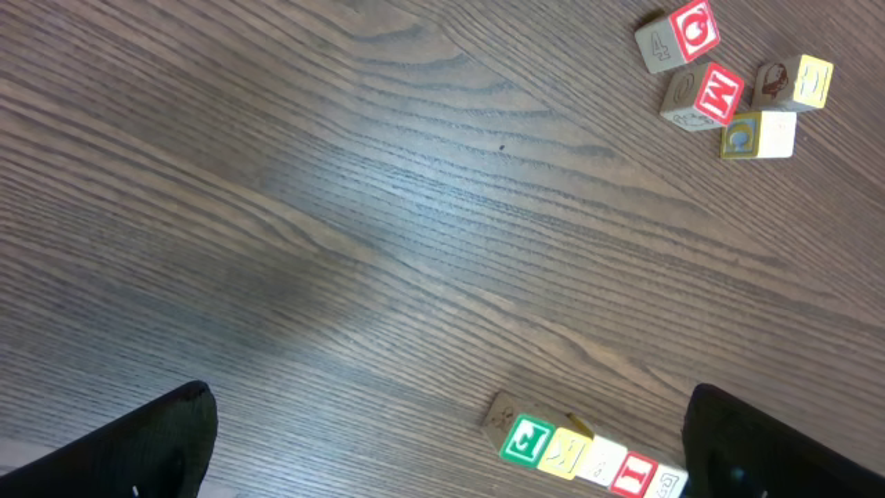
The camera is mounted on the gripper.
**Please tell me the depth of the green block located at (533, 430) as seen from the camera.**
10.7 inches

**Please tell me the depth of the pale block located at (701, 97) as seen from the camera.**
10.7 inches

**Please tell me the depth of the whitish block located at (794, 80) as seen from the camera.**
11.6 inches

**Please tell me the depth of the yellow block located at (567, 451) as seen from the camera.**
11.1 inches

**How far laterally do the gripper fingers have to travel to be aligned with the whitish block located at (794, 80)?**
9.1 inches right

**Which way should you move, and how far in each direction, so you point directly at the green block located at (533, 430)?**
2.1 inches right; 5.7 inches down

**Is the pale block located at (701, 97) rightward of where the gripper currently is?**
Yes

